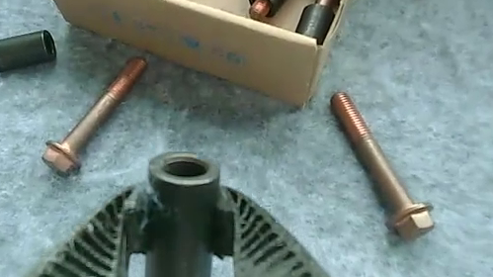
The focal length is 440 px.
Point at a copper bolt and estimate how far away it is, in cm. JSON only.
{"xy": [410, 218], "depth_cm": 18.2}
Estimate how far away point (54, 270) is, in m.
0.089
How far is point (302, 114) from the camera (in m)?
0.226
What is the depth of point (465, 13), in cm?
24.6
